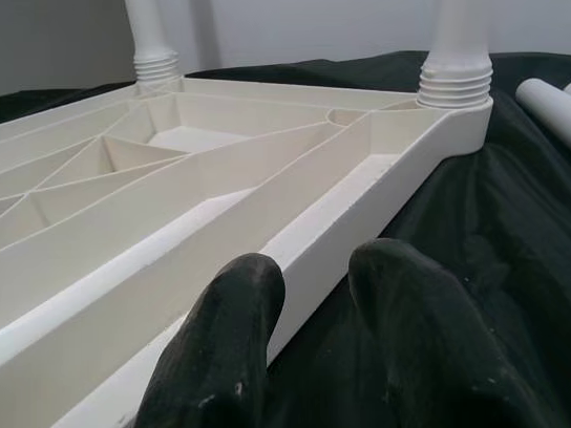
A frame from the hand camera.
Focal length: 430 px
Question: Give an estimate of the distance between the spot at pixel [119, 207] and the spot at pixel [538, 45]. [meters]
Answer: 0.466

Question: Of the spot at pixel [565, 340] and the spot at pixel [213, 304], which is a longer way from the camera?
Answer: spot at pixel [565, 340]

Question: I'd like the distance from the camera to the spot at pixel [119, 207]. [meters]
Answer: 0.225

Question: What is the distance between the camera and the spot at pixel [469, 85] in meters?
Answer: 0.254

